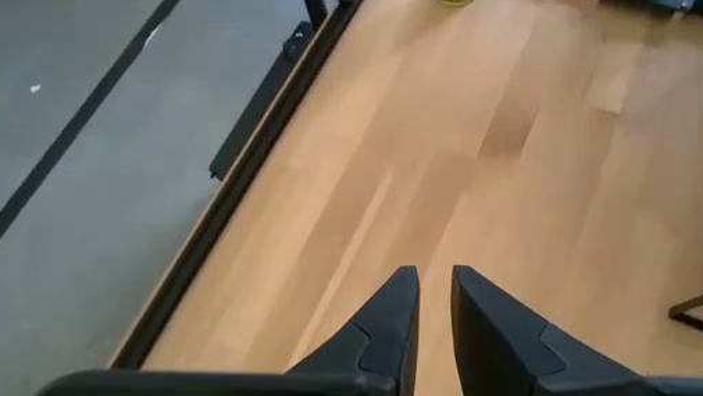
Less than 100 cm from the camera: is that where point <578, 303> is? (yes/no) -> yes
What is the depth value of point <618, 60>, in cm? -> 56.0
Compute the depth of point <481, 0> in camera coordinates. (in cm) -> 63.3
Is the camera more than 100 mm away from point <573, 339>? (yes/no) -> no
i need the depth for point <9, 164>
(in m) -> 1.709
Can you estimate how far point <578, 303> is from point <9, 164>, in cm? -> 194.1
